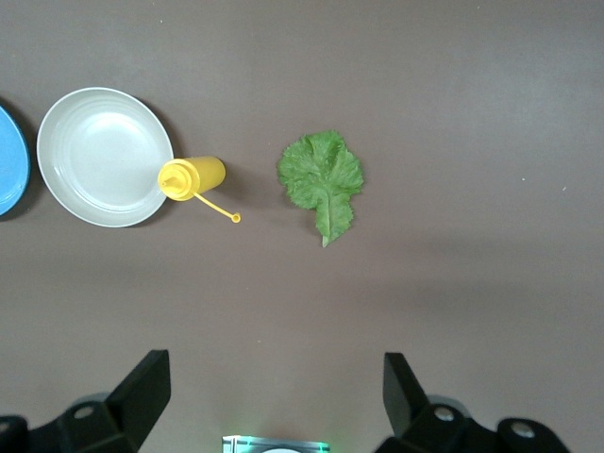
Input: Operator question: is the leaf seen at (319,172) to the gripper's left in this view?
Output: No
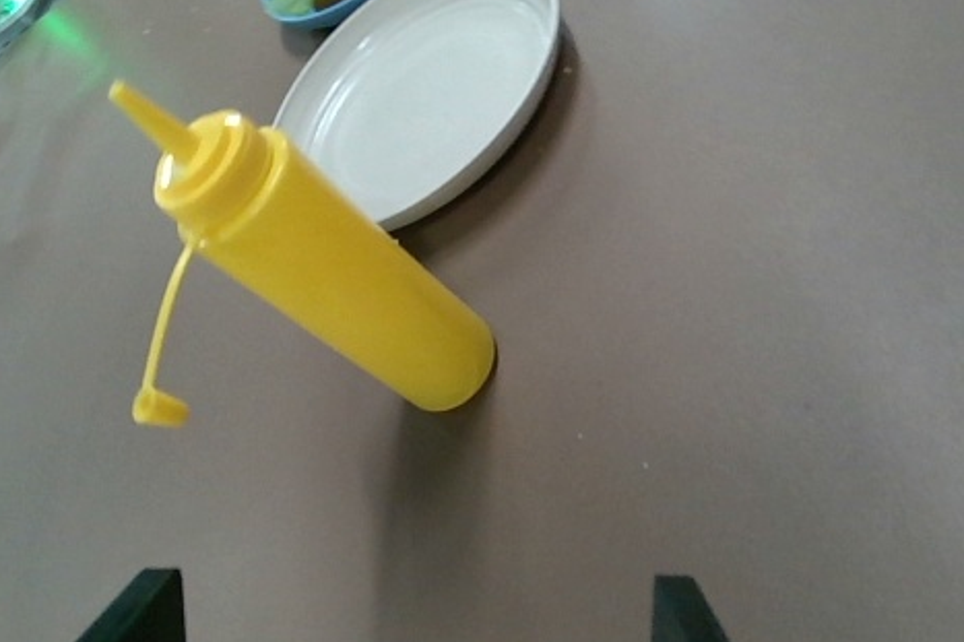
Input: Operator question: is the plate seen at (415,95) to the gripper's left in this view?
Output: Yes
